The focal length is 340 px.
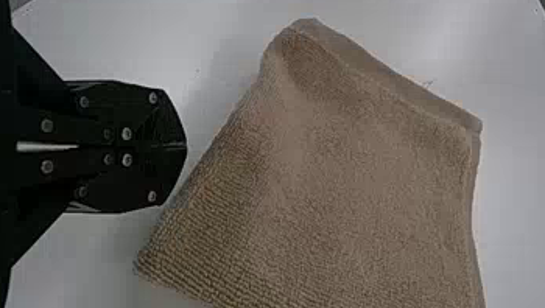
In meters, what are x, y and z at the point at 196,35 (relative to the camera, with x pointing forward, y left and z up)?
(0.308, 0.068, 0.108)

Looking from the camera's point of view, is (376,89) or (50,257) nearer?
(50,257)

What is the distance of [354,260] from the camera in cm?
21.4

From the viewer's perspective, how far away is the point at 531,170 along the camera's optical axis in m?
0.300

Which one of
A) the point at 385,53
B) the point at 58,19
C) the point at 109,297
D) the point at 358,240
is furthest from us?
the point at 385,53

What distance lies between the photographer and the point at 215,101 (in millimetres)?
268

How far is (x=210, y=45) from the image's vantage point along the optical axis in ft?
0.997

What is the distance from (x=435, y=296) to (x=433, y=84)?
22.5cm

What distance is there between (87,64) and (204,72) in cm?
8.5

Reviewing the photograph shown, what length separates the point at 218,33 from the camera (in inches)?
12.45

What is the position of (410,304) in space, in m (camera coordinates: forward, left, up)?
(0.206, -0.086, -0.094)

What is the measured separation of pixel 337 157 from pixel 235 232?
0.103m

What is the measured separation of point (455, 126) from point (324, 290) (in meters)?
0.205

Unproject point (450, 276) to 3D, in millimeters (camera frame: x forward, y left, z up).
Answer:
(223, -122, -84)

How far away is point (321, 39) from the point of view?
0.322 m

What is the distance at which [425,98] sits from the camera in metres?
0.320

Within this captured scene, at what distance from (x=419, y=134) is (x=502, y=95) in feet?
0.510

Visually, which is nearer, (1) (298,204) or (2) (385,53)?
(1) (298,204)

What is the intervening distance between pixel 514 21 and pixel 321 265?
1.716 ft

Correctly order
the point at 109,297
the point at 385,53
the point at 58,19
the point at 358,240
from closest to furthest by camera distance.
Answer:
the point at 109,297 → the point at 358,240 → the point at 58,19 → the point at 385,53

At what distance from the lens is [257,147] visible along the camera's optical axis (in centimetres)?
23.4

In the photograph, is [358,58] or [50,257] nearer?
[50,257]

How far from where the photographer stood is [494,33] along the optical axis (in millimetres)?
448
